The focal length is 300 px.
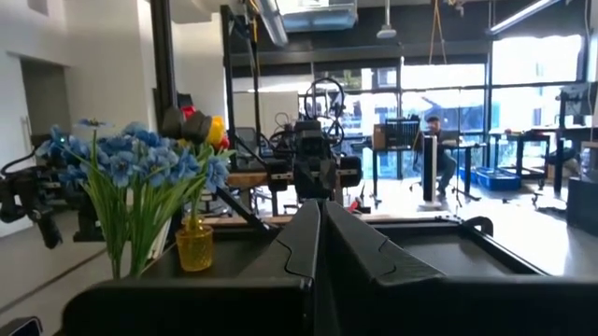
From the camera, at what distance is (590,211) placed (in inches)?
111.03

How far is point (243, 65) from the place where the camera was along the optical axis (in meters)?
5.19

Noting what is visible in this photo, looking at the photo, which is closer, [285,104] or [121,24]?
[121,24]

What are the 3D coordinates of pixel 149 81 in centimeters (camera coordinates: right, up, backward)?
(-209.6, 119.1, -432.1)

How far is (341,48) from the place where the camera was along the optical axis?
5010mm

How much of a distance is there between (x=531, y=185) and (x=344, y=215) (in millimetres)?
5551

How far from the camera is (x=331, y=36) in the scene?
16.407 feet

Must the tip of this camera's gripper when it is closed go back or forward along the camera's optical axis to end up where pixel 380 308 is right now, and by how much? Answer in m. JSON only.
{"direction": "back", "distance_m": 0.053}

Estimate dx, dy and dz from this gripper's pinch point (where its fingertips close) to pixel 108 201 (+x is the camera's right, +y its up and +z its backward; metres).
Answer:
(-0.221, -0.022, -0.229)

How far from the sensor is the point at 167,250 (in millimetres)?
716

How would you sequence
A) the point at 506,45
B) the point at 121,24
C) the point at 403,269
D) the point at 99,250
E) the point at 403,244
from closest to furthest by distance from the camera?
the point at 403,269, the point at 403,244, the point at 99,250, the point at 121,24, the point at 506,45

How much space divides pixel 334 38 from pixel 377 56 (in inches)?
29.97

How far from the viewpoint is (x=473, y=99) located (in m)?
4.88

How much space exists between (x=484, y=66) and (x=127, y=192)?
5.71 meters

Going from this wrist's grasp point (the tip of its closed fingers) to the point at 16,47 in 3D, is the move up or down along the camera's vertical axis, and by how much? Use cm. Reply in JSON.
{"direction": "up", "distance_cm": 139.0}

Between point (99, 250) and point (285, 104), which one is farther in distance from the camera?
point (285, 104)

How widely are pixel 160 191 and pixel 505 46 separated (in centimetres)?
583.6

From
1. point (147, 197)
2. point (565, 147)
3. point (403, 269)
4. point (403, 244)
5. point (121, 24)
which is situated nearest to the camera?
point (403, 269)

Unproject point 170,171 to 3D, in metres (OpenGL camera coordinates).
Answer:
(-0.141, -0.007, -0.340)

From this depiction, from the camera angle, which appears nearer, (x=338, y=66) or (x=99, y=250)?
(x=99, y=250)

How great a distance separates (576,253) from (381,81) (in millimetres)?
3418

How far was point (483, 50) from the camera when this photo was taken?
4780 millimetres

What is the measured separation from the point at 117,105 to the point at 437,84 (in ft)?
16.02

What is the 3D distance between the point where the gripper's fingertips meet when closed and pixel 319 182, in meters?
0.46

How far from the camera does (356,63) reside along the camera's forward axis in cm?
503.5

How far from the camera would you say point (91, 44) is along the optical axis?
4152mm

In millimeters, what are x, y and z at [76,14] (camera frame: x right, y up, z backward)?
(-3011, 2056, -4112)
